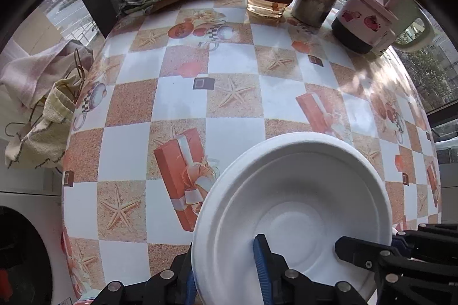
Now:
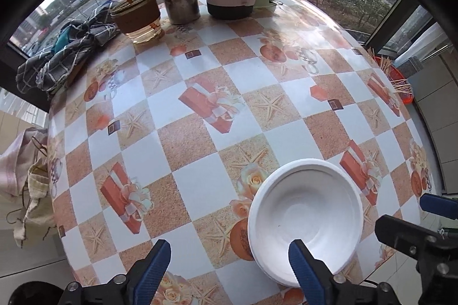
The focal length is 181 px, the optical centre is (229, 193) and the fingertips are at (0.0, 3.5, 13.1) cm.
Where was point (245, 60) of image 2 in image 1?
[358, 98]
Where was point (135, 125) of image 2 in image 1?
[237, 97]
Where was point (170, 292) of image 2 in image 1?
out of view
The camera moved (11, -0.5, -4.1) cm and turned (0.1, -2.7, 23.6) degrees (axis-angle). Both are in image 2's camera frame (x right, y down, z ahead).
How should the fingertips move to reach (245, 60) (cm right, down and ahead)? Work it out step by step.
Same point in image 1: (358, 98)
Lens distortion: too large to triangulate
Depth ≈ 23.1 cm
Right of the camera ≈ 2.5 cm
Down from the camera ≈ -21.4 cm
Offset = (right, down, depth) − fingertips = (2.5, -21.4, 23.1) − (0.0, 3.5, 13.1) = (2.5, -24.9, 10.0) cm
Would the fingertips close on that exact spot? no
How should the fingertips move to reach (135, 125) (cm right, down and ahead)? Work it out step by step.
Same point in image 1: (237, 97)
Lens distortion: too large to triangulate
Depth ≈ 22.5 cm
Right of the camera ≈ -13.7 cm
Down from the camera ≈ -10.0 cm
Offset = (right, down, depth) − fingertips = (-13.7, -10.0, 22.5) − (0.0, 3.5, 13.1) = (-13.7, -13.5, 9.4) cm
Would the fingertips close on that exact spot? no
